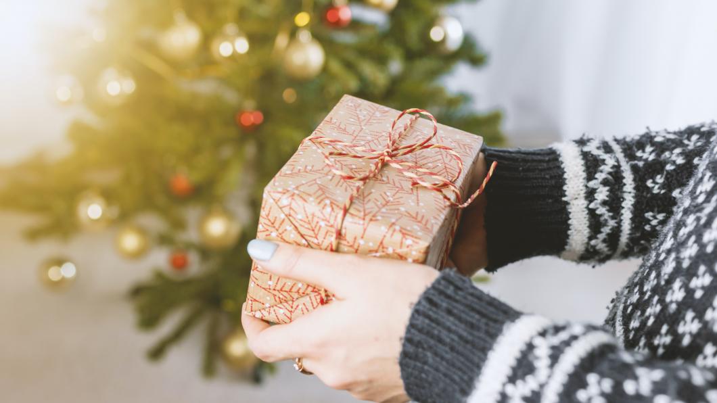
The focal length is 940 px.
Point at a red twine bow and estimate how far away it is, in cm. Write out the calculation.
Pixel: (398, 165)
Opposite edges: (305, 140), (494, 169)
Apparent size = √((494 - 305)² + (169 - 140)²) = 191 px
Physical size ≈ 14.4 cm
Depth = focal length · physical size / apparent size = 940 · 14.4 / 191 = 70.9 cm
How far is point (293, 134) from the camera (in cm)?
114.5
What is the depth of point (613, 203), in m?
0.766
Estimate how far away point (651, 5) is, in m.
1.517
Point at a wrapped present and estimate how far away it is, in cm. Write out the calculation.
Pixel: (363, 197)
Opposite edges: (249, 280), (465, 132)
Apparent size = √((465 - 249)² + (280 - 132)²) = 262 px
Physical size ≈ 19.3 cm
Depth = focal length · physical size / apparent size = 940 · 19.3 / 262 = 69.2 cm
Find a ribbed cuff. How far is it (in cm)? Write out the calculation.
Pixel: (525, 205)
Opposite edges: (519, 259), (530, 151)
Apparent size = √((530 - 519)² + (259 - 151)²) = 109 px
Physical size ≈ 9.3 cm
Depth = focal length · physical size / apparent size = 940 · 9.3 / 109 = 80.2 cm
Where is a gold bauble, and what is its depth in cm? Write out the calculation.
Pixel: (304, 57)
Opposite edges: (301, 79), (306, 31)
Apparent size = √((306 - 301)² + (79 - 31)²) = 48 px
Physical size ≈ 5.7 cm
Depth = focal length · physical size / apparent size = 940 · 5.7 / 48 = 111.6 cm
